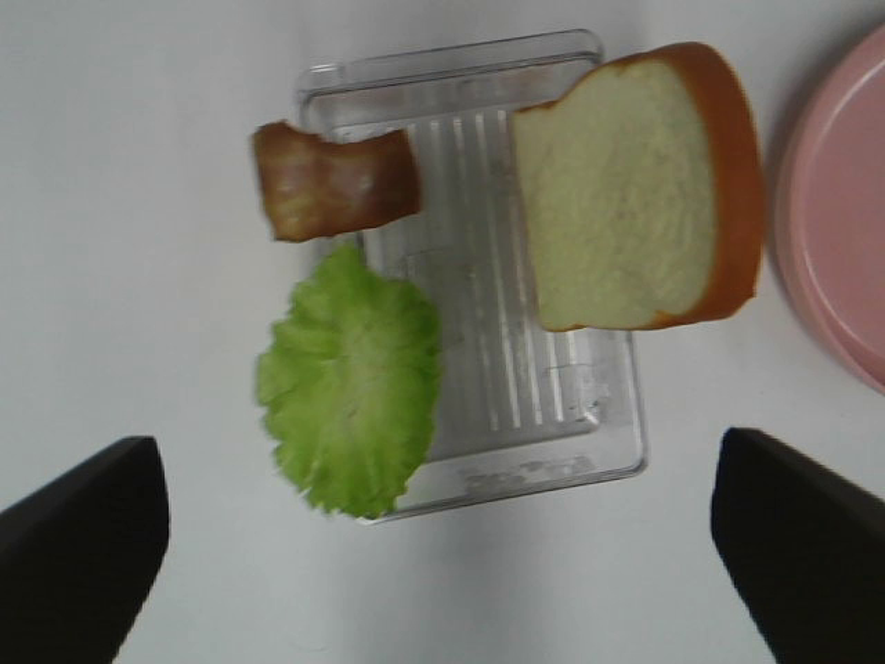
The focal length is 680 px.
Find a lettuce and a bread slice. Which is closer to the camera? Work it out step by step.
Lettuce: pixel (349, 370), depth ~ 29.5 cm
Bread slice: pixel (640, 172), depth ~ 23.9 cm
Depths: 23.9 < 29.5
Answer: bread slice
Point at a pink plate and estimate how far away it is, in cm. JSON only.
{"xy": [831, 197], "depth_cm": 34.4}
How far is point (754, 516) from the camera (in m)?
0.108
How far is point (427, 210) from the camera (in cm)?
34.2
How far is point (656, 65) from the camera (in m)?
0.226
